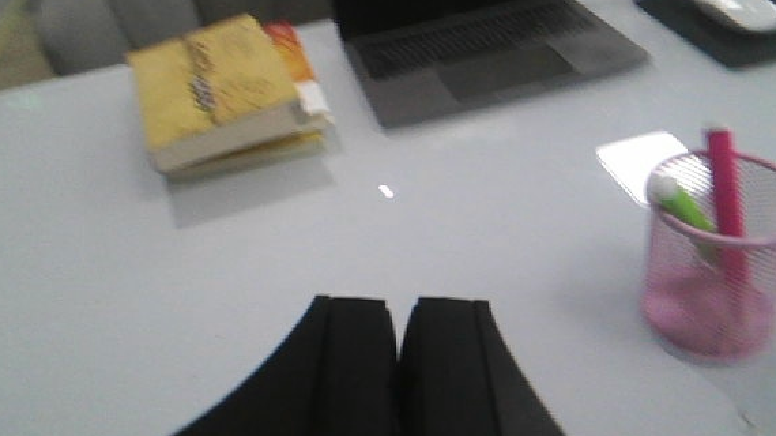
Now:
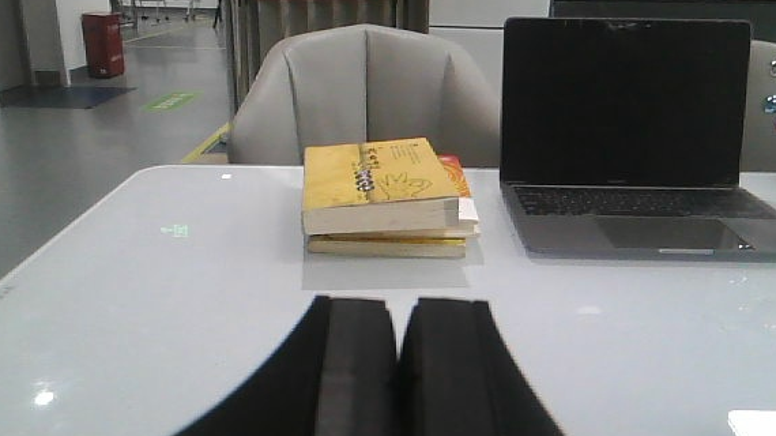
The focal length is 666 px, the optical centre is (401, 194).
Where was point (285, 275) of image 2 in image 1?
[154, 216]
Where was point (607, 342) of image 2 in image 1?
[464, 213]
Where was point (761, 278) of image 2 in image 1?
[587, 103]
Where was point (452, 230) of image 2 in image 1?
[306, 128]
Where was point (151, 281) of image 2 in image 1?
[15, 259]
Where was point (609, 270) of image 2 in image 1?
[457, 128]
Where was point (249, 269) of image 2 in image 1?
[113, 217]
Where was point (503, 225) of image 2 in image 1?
[353, 96]
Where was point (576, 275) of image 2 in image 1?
[429, 143]
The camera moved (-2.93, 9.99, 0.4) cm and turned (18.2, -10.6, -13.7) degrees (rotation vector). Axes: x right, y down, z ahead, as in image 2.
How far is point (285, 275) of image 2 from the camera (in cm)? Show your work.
Match in image 1: (154, 216)
Lens distortion: small
Corrected for the turn = (154, 216) rotated by (-18.2, 10.6, 13.7) degrees = (254, 383)
Shift in y = 383 - 275 = 108 px
Pixels from centre = 383 - 194 = 189 px
Depth = (focal length * move down - pixels from centre * move ahead) / shift = (666 * 9.99 - 189 * 0.4) / 108 = (6653.34 - 75.6) / 108 = 6577.74 / 108 = 60.9 cm
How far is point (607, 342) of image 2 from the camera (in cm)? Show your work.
Match in image 1: (464, 213)
Lens distortion: small
Corrected for the turn = (464, 213) rotated by (-18.2, 10.6, 13.7) degrees = (566, 470)
Shift in y = 470 - 342 = 128 px
Pixels from centre = 470 - 194 = 276 px
Depth = (focal length * move down - pixels from centre * move ahead) / shift = (666 * 9.99 - 276 * 0.4) / 128 = (6653.34 - 110.4) / 128 = 6542.94 / 128 = 51.1 cm
